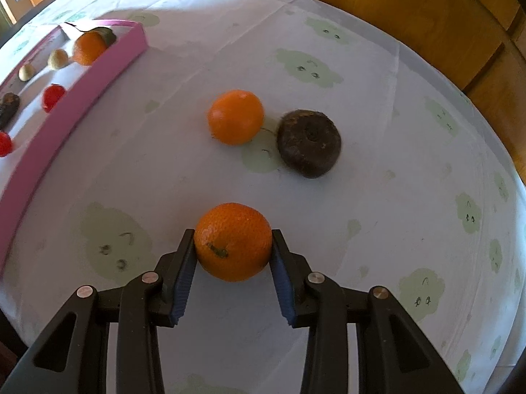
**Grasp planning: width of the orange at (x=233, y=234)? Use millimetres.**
approx. 40 mm

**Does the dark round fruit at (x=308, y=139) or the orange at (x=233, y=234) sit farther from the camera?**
the dark round fruit

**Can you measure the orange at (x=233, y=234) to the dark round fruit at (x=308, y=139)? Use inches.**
approx. 2.9 in

